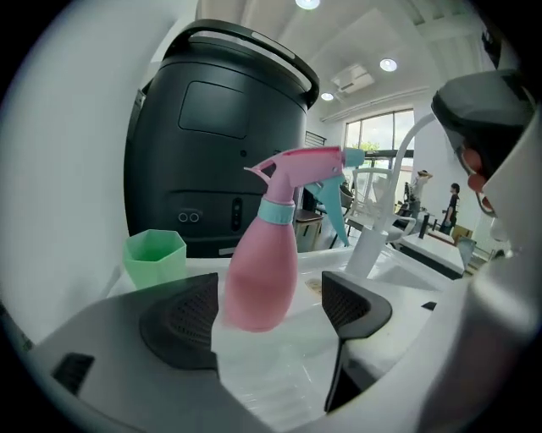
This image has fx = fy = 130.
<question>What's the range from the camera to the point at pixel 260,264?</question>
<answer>about 0.100 m</answer>
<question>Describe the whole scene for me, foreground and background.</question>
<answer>A pink spray bottle with a teal trigger is between two dark gripper fingers, above a white surface. A light green hexagonal cup sits to the left, with a big black plastic object behind it. Further back is a bright white room with ceiling lights, a large window, and a person in dark clothing on the right.</answer>
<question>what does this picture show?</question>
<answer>A wrist-camera view of a gripper around a pink and teal spray bottle, with a green cup and a large black object nearby in a bright room.</answer>
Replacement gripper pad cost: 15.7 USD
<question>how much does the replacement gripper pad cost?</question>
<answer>It costs 15.7 USD.</answer>
